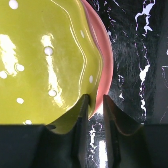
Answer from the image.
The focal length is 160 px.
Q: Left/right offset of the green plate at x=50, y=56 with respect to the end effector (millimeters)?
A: left: 41 millimeters
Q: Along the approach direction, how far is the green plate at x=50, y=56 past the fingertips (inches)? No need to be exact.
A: 1 inch
